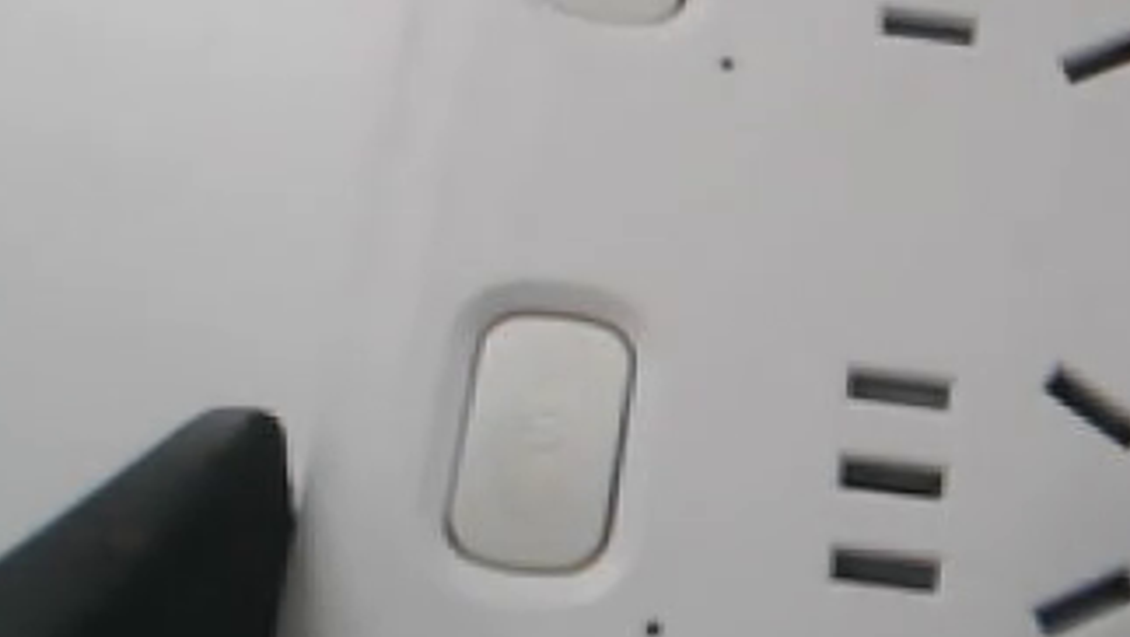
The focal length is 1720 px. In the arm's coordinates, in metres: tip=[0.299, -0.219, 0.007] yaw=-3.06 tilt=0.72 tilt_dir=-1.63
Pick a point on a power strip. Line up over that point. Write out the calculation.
Power strip: pixel (827, 180)
Spot straight below the gripper: (808, 594)
Gap right in the image ≈ 0.000 m
Gap up in the image ≈ 0.027 m
Image right, in the arm's axes = (cos(yaw), sin(yaw)) = (cos(-3.06), sin(-3.06)) = (-0.997, -0.082)
Image up, in the arm's axes = (-sin(yaw), cos(yaw)) = (0.082, -0.997)
Move = gap right * image right + gap up * image up = 0.000 * (-0.997, -0.082) + 0.027 * (0.082, -0.997) = (0.002, -0.027) m
Goal = tip + move = (0.299, -0.219) + (0.002, -0.027) = (0.301, -0.246) m
Distance to move = sqrt(0.002^2 + (-0.027)^2) = 0.027 m
Already lined up (within 0.02 m)? 0.027 >= 0.02, so no
